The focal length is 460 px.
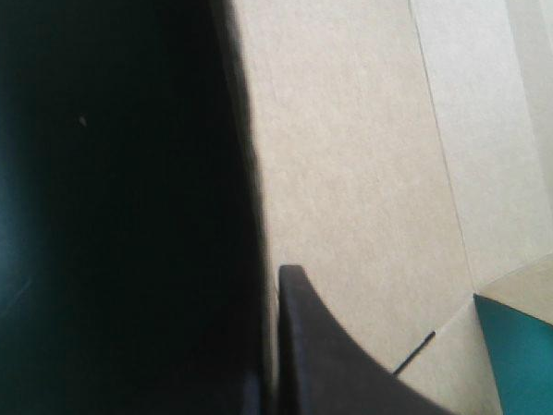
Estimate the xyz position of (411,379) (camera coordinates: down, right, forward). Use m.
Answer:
(0.085, 0.067, 0.237)

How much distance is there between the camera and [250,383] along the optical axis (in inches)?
2.77

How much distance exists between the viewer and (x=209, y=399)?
0.066 meters

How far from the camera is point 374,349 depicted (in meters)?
0.222

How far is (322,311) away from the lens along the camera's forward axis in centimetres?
9.3

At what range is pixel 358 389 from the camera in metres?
0.067

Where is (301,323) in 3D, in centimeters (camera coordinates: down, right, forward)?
(2.2, 0.5, 8.8)

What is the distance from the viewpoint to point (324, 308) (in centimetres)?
9.5

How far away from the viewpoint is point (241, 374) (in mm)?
73

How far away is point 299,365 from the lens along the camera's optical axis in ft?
0.246

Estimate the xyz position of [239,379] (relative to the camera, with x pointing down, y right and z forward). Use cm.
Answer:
(2.6, -0.6, 7.1)

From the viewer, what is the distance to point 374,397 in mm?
65
